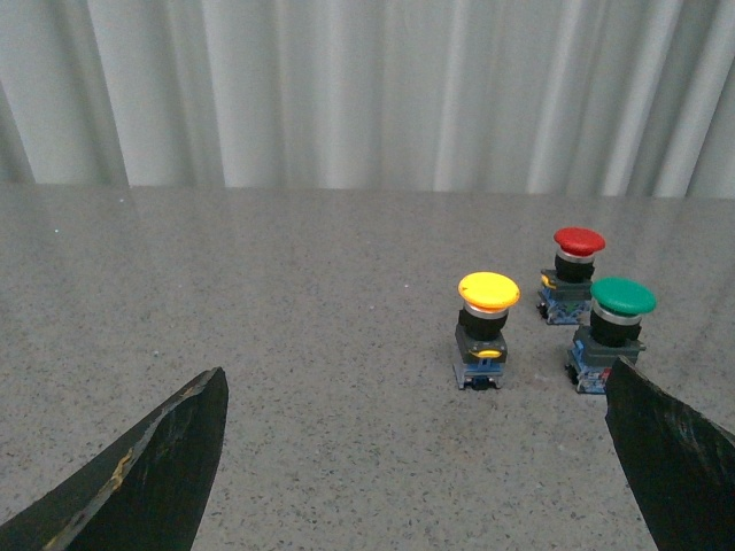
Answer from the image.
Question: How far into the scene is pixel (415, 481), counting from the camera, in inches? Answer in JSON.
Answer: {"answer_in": 9.9}

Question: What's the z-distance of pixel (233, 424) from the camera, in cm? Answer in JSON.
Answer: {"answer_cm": 28.6}

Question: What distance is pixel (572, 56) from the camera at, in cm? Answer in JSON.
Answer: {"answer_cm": 59.2}

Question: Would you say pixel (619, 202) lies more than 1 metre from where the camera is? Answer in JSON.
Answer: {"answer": false}

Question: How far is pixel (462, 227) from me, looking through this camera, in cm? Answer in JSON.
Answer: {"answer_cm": 57.1}

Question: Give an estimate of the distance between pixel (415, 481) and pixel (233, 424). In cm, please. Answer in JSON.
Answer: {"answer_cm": 11.7}

